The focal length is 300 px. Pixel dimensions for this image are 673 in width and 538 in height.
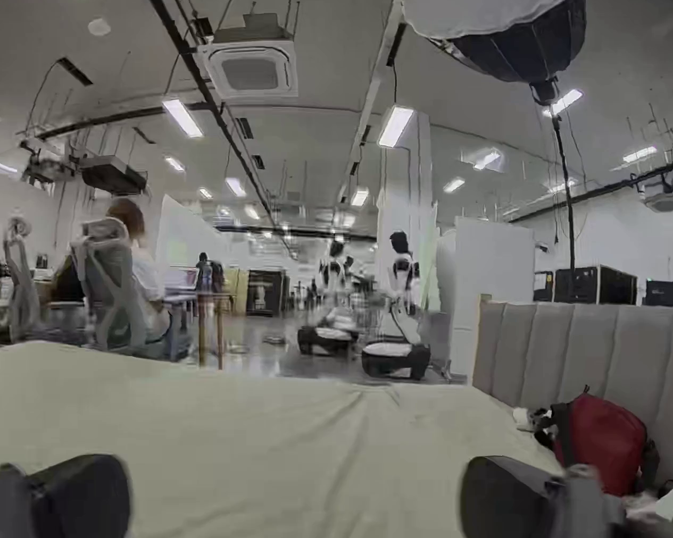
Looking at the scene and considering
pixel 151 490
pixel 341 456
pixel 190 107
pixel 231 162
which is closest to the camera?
pixel 151 490

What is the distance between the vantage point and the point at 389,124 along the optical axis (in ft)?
14.016

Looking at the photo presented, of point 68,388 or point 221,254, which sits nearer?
point 68,388

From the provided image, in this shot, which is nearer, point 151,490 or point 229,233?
point 151,490

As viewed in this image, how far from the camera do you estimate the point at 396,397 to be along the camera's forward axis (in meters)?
0.917

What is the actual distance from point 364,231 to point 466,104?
13.356ft

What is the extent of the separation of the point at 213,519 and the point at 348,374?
2.901 metres

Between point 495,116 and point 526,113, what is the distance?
0.710 meters

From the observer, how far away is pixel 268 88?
3248 millimetres

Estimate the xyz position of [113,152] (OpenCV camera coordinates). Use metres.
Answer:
(-5.282, -3.093, 5.756)

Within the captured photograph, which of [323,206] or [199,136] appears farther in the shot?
[323,206]

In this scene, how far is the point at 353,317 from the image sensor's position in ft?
14.087

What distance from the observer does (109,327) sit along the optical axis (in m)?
1.141

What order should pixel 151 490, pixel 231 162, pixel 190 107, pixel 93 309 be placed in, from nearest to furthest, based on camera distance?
pixel 151 490 → pixel 93 309 → pixel 190 107 → pixel 231 162

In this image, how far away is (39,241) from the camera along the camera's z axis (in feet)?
15.658

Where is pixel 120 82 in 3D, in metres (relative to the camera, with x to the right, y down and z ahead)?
(-4.116, -4.001, 4.342)

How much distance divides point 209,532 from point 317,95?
6643mm

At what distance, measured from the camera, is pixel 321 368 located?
10.646ft

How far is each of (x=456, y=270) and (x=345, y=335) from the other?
64.91 inches

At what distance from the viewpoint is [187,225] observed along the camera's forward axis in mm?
7170

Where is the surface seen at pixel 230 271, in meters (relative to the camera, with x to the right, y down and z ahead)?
(-2.648, 0.024, 7.259)

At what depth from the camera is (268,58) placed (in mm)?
2732

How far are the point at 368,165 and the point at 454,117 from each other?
2.359m
